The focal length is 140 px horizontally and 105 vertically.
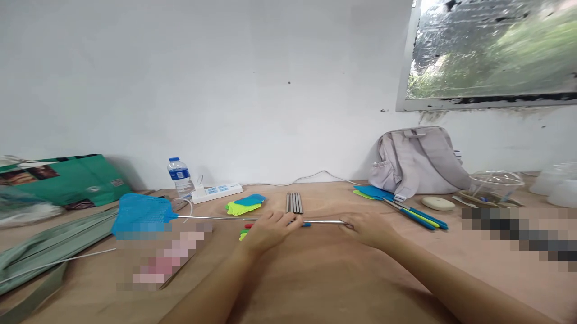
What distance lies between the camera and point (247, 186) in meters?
0.730

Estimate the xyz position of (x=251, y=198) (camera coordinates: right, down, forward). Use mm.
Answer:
(-166, 187, 580)

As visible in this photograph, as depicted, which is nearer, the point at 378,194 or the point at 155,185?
the point at 378,194

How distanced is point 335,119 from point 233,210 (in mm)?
629

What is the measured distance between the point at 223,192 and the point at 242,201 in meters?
0.136

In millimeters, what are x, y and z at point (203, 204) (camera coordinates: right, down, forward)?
(-351, 212, 566)

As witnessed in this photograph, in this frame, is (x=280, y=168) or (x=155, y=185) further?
(x=155, y=185)

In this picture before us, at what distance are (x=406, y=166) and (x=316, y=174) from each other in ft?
1.198

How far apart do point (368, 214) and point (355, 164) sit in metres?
0.470

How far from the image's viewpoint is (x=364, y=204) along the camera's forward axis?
1.681 feet

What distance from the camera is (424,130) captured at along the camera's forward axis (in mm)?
610

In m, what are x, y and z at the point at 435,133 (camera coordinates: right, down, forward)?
(0.590, -0.166, 0.594)

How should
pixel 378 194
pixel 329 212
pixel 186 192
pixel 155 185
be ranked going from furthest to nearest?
pixel 155 185 > pixel 186 192 > pixel 378 194 > pixel 329 212

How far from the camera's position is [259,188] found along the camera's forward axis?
692mm

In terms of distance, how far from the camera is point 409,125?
67.7cm

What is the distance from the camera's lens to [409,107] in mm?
697

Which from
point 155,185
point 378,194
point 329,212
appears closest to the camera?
point 329,212

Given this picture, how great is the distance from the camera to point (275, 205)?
1.691ft

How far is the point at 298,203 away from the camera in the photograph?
53.8 centimetres

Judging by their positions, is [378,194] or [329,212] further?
[378,194]

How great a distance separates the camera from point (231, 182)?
0.734 meters

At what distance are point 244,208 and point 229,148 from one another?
0.363 metres

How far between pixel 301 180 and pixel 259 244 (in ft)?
1.575
